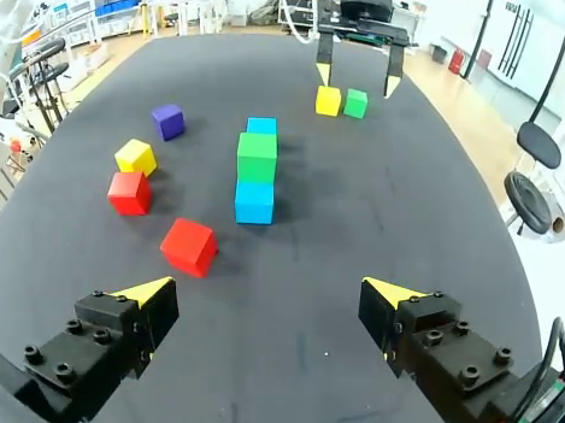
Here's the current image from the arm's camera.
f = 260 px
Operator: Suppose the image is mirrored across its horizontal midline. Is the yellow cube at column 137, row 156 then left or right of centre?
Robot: Left
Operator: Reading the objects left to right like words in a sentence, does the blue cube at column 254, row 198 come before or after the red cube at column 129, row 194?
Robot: After
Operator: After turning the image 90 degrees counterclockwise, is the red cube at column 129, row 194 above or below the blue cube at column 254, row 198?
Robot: Below
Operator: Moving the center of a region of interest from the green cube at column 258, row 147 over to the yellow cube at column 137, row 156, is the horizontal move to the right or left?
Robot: Left
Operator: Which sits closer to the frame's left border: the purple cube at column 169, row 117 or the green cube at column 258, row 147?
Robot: The purple cube
